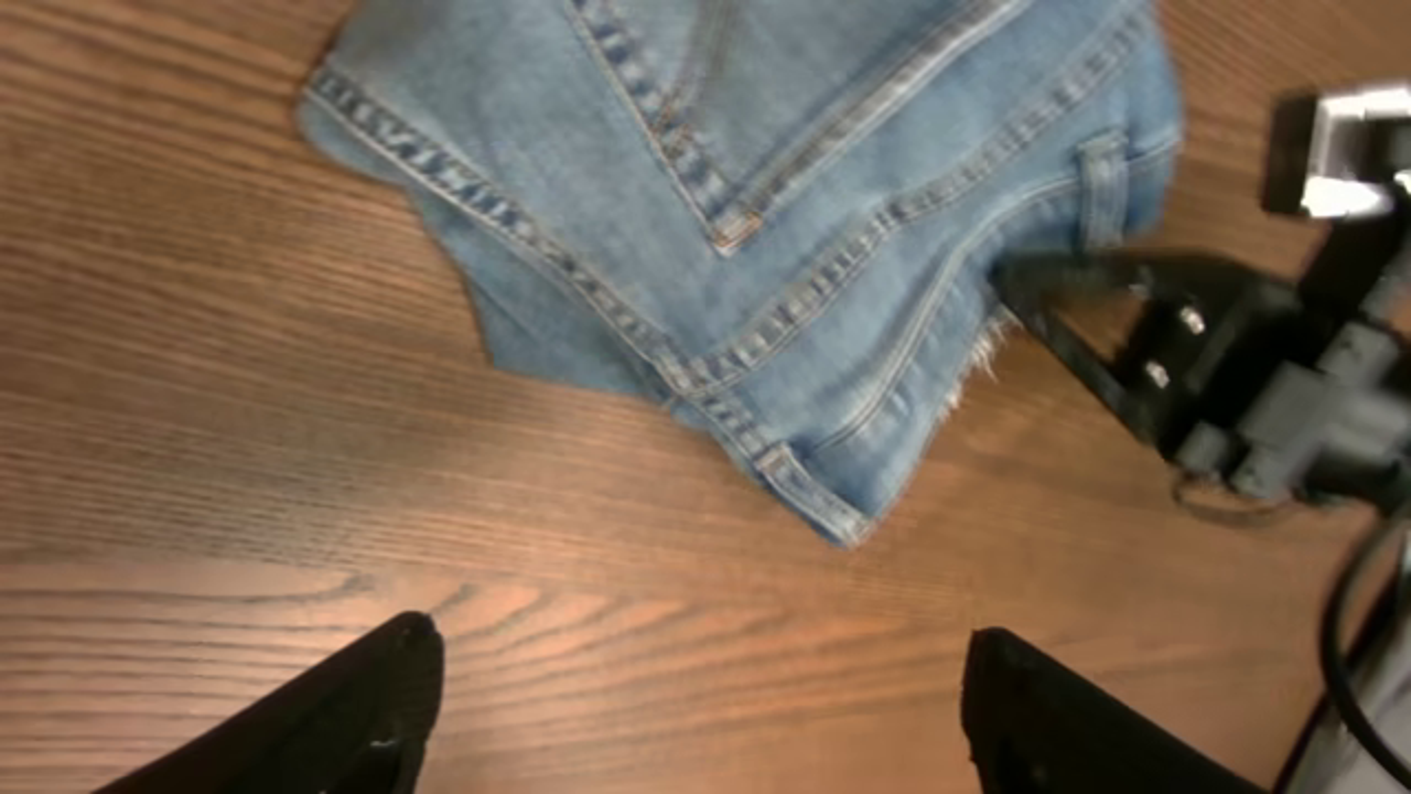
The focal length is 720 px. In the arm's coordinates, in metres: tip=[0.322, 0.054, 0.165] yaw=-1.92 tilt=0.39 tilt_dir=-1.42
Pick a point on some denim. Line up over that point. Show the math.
Denim: at (728, 184)
Where the gripper would land: (538, 364)
Offset right in the image: about 0.064 m
Offset up in the image: about 0.064 m
Image right, in the arm's axes = (cos(yaw), sin(yaw)) = (cos(-1.92), sin(-1.92)) = (-0.342, -0.940)
Image up, in the arm's axes = (-sin(yaw), cos(yaw)) = (0.940, -0.342)
Move = offset right * image right + offset up * image up = 0.064 * (-0.342, -0.940) + 0.064 * (0.940, -0.342) = (0.038, -0.082) m
New position = tip + move = (0.322, 0.054) + (0.038, -0.082) = (0.360, -0.028) m
Length of the move = sqrt(0.038^2 + (-0.082)^2) = 0.090 m
Lined up before the move (within 0.02 m)? 0.090 >= 0.02, so no
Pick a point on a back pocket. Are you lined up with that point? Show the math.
Back pocket: at (761, 80)
Where the gripper would land: (538, 364)
Offset right in the image: about 0.078 m
Offset up in the image: about 0.098 m
Image right, in the arm's axes = (cos(yaw), sin(yaw)) = (cos(-1.92), sin(-1.92)) = (-0.342, -0.940)
Image up, in the arm's axes = (-sin(yaw), cos(yaw)) = (0.940, -0.342)
Move = offset right * image right + offset up * image up = 0.078 * (-0.342, -0.940) + 0.098 * (0.940, -0.342) = (0.065, -0.107) m
New position = tip + move = (0.322, 0.054) + (0.065, -0.107) = (0.387, -0.053) m
Length of the move = sqrt(0.065^2 + (-0.107)^2) = 0.125 m
Lined up (within 0.02 m)? 0.125 >= 0.02, so no
